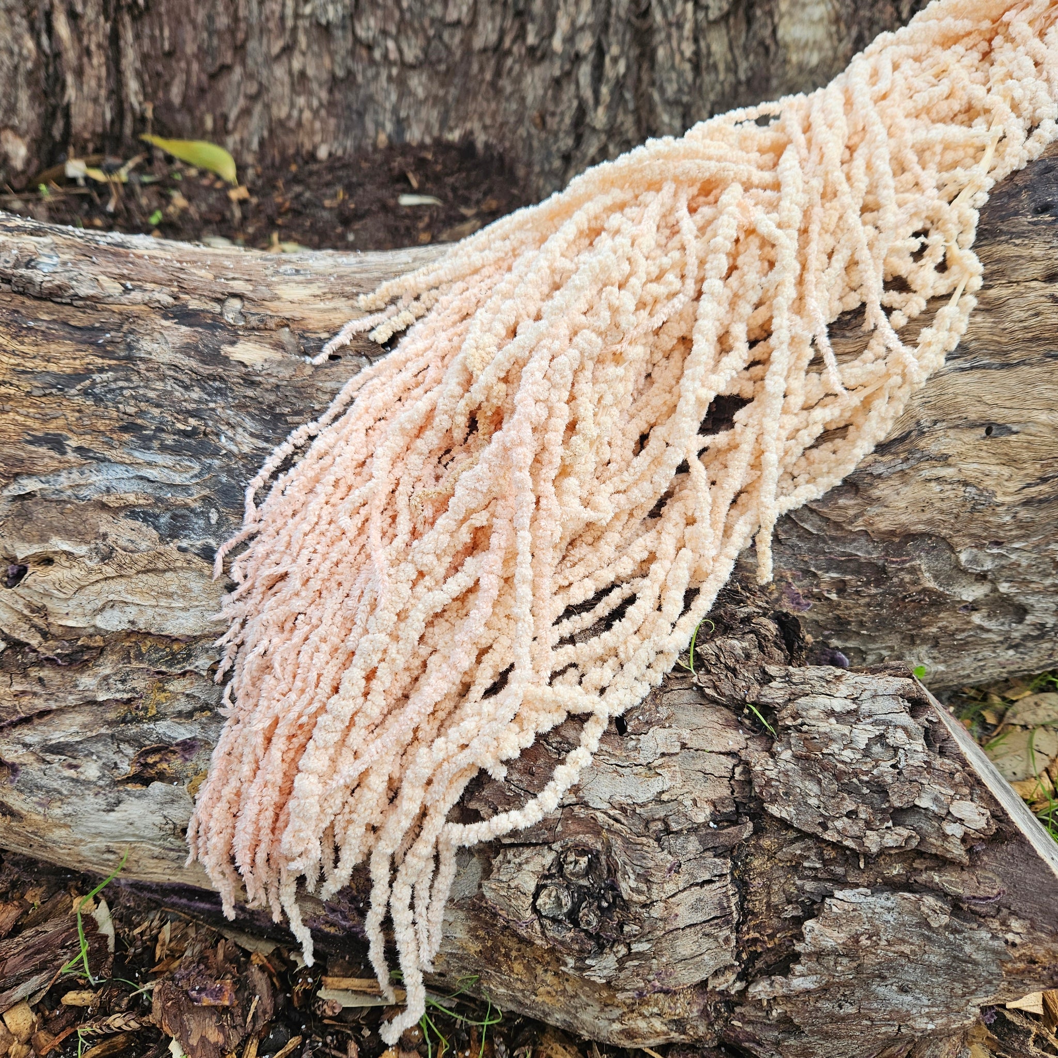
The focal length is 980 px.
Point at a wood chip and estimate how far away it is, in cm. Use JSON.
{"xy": [358, 997], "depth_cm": 47.8}
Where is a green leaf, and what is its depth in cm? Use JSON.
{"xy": [198, 155], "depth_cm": 77.6}
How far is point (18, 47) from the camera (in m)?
0.680
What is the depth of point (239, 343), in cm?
49.6
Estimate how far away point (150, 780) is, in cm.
45.0
